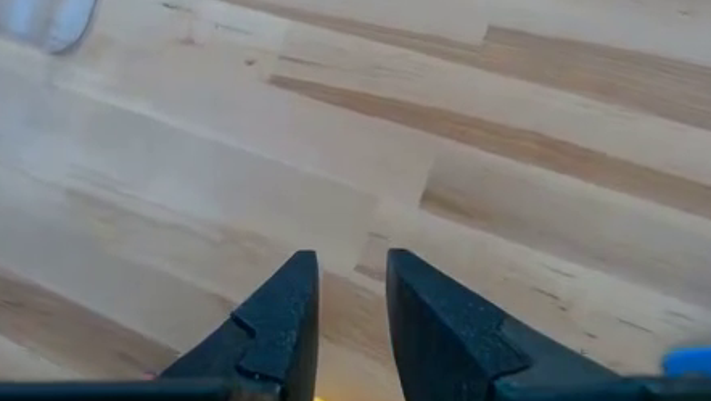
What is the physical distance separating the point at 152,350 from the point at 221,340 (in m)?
0.296

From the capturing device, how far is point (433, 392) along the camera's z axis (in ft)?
0.268

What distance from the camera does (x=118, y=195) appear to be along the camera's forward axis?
338 mm

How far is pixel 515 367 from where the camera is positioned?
6.4 cm

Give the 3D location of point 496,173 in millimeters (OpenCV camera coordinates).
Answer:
(78, -16, 301)

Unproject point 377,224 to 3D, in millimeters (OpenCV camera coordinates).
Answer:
(12, 14, 310)

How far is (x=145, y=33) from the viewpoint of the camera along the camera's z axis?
34.1cm

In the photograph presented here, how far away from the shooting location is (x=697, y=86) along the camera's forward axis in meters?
0.287

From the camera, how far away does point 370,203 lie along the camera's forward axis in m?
0.311

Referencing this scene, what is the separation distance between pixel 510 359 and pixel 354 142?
0.255m

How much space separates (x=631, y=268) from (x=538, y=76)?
0.114 meters

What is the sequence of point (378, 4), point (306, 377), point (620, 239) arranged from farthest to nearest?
1. point (378, 4)
2. point (620, 239)
3. point (306, 377)

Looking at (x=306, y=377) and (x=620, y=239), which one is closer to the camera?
(x=306, y=377)

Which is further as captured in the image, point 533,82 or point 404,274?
point 533,82

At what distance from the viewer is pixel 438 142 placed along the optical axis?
307mm

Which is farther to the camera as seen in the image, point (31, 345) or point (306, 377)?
point (31, 345)

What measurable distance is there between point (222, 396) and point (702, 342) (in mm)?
313

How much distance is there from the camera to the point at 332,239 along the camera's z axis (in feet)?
1.027

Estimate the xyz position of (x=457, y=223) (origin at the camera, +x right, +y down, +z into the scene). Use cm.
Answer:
(5.7, 1.2, 30.3)

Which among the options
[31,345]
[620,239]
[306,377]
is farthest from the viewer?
[31,345]

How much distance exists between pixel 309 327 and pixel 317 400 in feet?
0.754

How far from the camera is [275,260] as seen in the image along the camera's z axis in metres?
0.318

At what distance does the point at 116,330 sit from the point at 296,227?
14.0 cm
